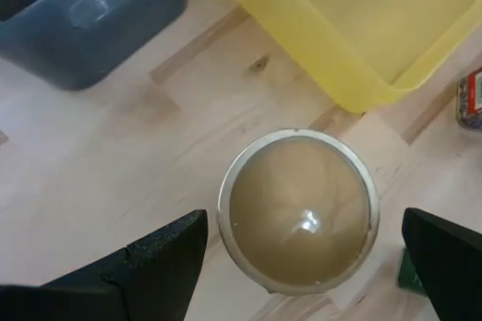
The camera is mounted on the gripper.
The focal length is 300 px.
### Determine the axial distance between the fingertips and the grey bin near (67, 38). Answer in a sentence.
Looking down the gripper's axis, the fingertips are behind the grey bin near (67, 38) by 8.0 centimetres.

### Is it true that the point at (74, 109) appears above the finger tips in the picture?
Yep.

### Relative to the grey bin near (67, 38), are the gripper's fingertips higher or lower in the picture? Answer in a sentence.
In the picture, the gripper's fingertips appear lower than the grey bin near (67, 38).

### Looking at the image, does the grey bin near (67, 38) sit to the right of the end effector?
nope

